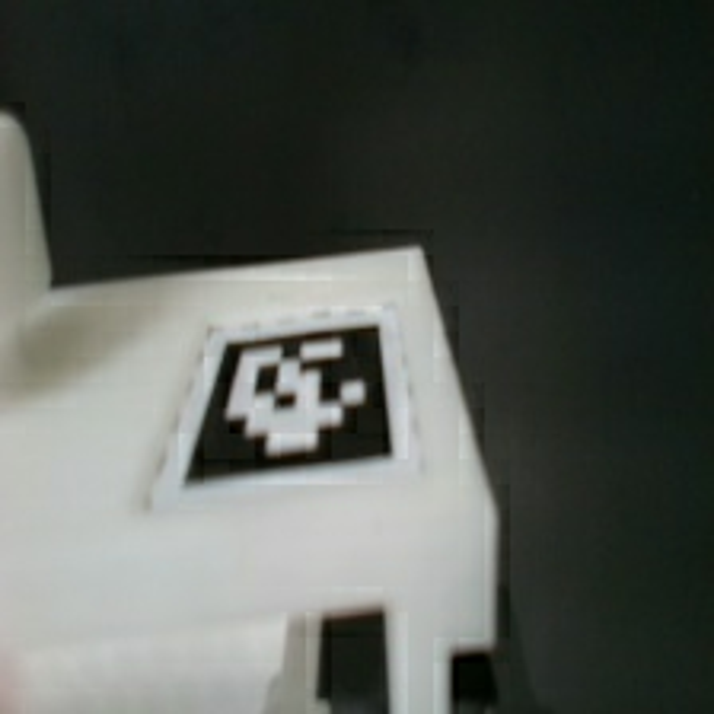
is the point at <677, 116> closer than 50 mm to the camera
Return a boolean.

False

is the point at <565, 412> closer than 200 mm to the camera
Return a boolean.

True

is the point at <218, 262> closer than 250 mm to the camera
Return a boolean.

True

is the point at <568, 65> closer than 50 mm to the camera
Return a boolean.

False

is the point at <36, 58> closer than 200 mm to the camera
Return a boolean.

True

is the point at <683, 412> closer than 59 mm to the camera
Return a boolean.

False

